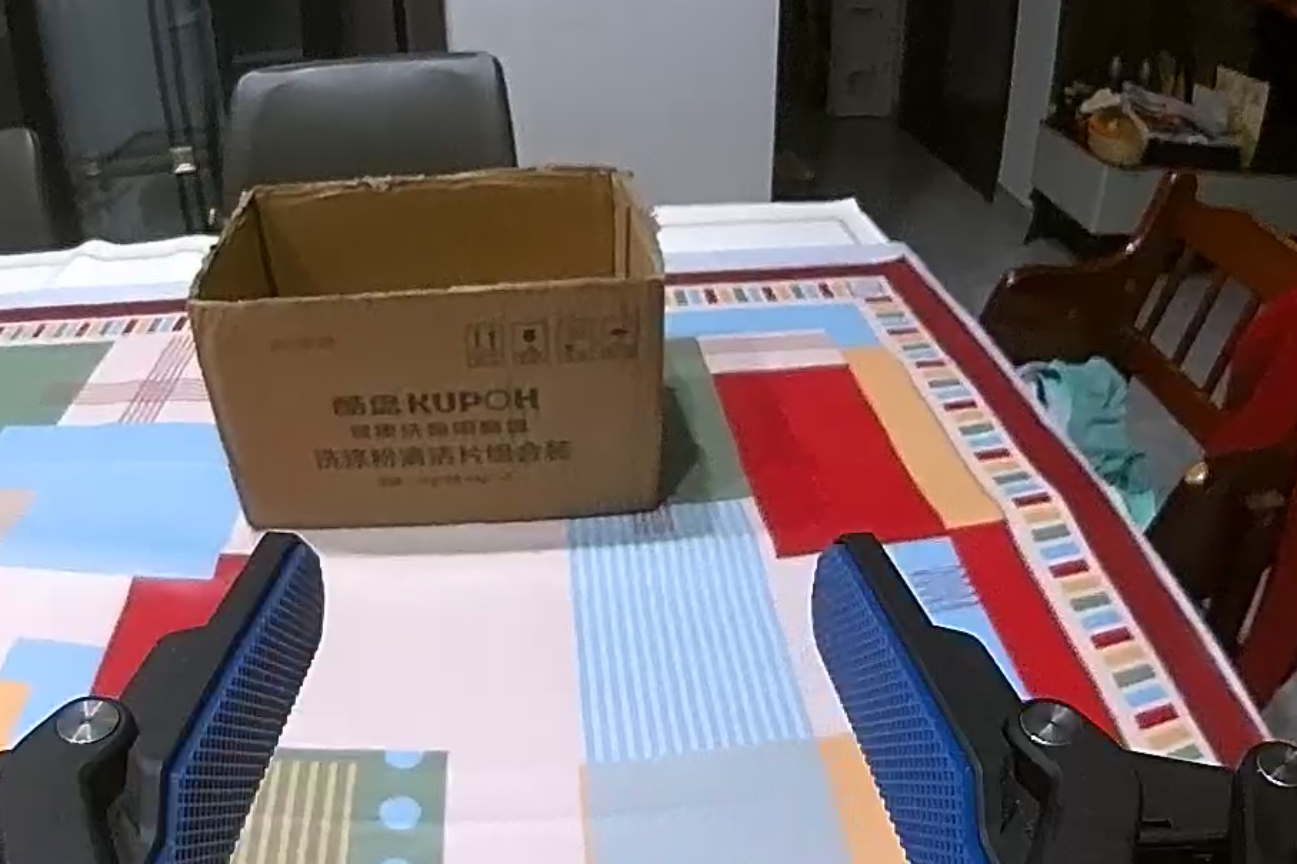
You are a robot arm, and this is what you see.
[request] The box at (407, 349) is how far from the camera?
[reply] 40.9 cm
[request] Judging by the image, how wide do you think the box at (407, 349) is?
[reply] 22.5 cm
